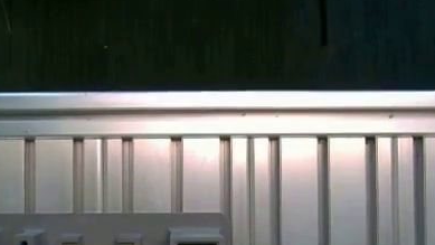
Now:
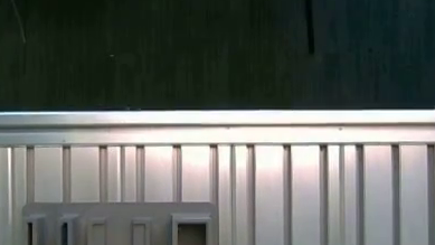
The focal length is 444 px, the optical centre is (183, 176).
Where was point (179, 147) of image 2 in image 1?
[179, 139]
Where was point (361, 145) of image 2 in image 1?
[420, 138]
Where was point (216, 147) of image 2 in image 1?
[228, 139]
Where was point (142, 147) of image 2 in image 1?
[130, 139]
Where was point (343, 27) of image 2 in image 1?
[359, 15]
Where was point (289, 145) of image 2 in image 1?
[325, 137]
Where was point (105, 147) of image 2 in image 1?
[81, 139]
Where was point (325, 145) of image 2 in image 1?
[373, 137]
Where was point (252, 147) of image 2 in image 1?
[276, 139]
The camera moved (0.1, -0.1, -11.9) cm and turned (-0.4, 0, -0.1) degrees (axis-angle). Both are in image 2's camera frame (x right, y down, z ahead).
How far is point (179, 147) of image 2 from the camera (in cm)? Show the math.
In image 1: (179, 139)
Lens distortion: small
Corrected for the turn = (179, 139) rotated by (0.4, 0, 0.1) degrees = (179, 136)
Disparity in y = 136 − 147 = -11 px
Pixels from centre = 136 − 176 = -40 px
Depth = (focal length × move down − pixels from centre × move ahead) ÷ disparity = (444 × (-0.1) − (-40) × (-11.9)) ÷ (-11) = (-44.4 − 476) ÷ (-11) = -520.4 ÷ (-11) = 47.3 cm
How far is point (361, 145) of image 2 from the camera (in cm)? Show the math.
In image 1: (420, 138)
Lens distortion: small
Corrected for the turn = (420, 138) rotated by (0.4, 0, 0.1) degrees = (420, 135)
Disparity in x = 420 − 361 = 59 px
Pixels from centre = 420 − 183 = 237 px
Depth = (focal length × move right − pixels from centre × move ahead) ÷ disparity = (444 × 0.1 − 237 × (-11.9)) ÷ 59 = (44.4 − (-2820.3)) ÷ 59 = 2864.7 ÷ 59 = 48.6 cm
